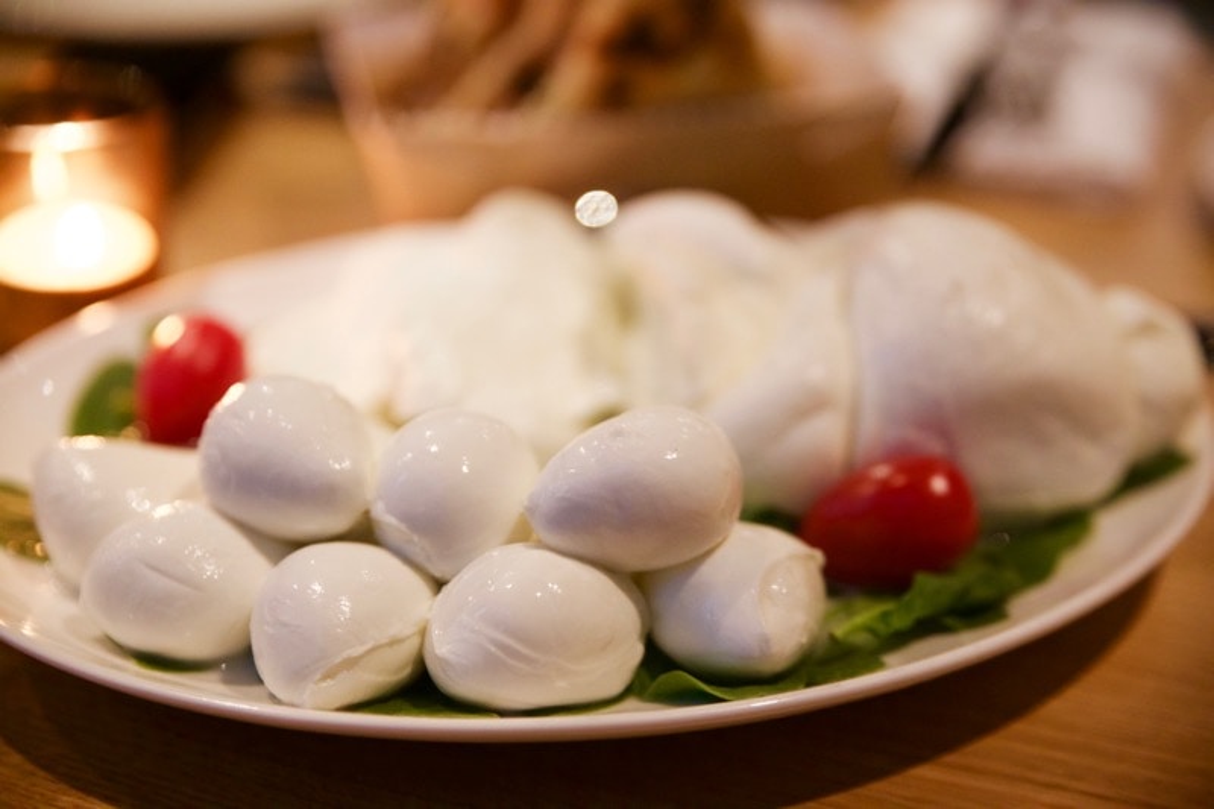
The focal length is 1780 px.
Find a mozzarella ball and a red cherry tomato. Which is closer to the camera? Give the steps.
Mozzarella ball: at (534, 632), depth ≈ 33.7 cm
Red cherry tomato: at (893, 522), depth ≈ 39.0 cm
Comparison: 33.7 < 39.0
Answer: mozzarella ball
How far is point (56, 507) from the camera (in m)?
0.371
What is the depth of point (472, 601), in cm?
34.2
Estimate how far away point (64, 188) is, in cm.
50.6
